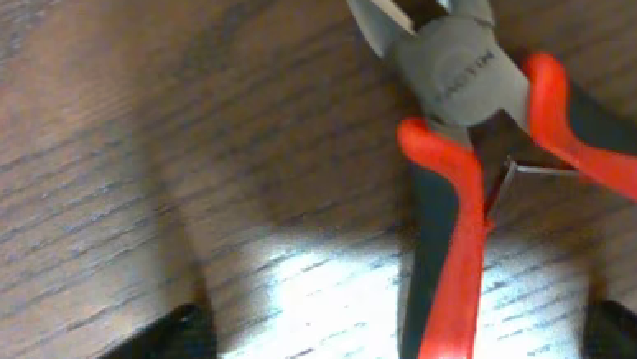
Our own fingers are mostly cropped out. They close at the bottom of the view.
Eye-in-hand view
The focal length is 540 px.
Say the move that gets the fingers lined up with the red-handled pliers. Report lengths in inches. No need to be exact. The offset is 0 inches right and 2 inches up.
